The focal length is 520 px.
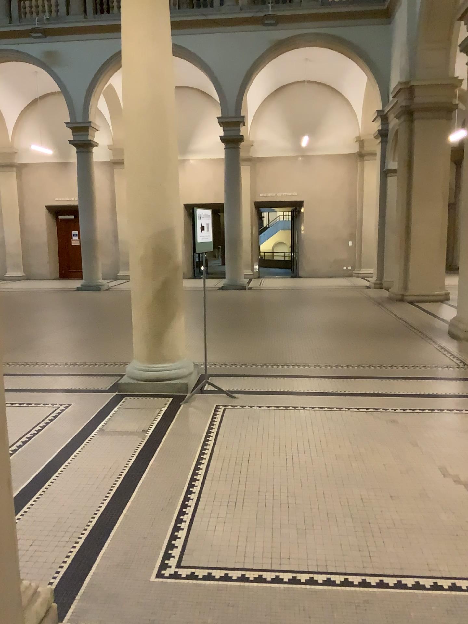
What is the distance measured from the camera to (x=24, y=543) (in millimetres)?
2641

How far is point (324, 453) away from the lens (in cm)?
369

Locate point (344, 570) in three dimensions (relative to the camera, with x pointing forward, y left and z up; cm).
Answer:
(241, -52, -124)

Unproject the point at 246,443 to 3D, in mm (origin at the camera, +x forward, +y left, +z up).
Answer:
(3893, -99, -1042)

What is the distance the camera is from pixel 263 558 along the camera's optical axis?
251cm

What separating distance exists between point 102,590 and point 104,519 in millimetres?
583

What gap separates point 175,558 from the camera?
252cm

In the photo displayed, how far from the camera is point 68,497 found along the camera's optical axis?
3.11 meters

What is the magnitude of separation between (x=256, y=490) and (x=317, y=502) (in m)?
0.38

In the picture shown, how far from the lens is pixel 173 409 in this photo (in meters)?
4.66

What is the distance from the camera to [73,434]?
4074 millimetres

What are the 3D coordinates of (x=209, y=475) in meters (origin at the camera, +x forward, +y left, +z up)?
(3.39, 0.15, -1.11)

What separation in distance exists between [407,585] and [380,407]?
7.74 ft

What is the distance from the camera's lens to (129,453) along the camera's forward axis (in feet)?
12.2

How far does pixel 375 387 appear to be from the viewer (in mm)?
4996
